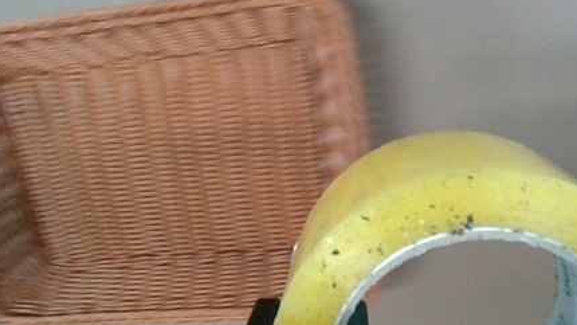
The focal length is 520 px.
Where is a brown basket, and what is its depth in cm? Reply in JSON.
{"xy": [133, 159], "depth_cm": 44.3}
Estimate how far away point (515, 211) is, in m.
0.127
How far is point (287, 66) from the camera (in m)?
0.408
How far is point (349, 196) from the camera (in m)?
0.143
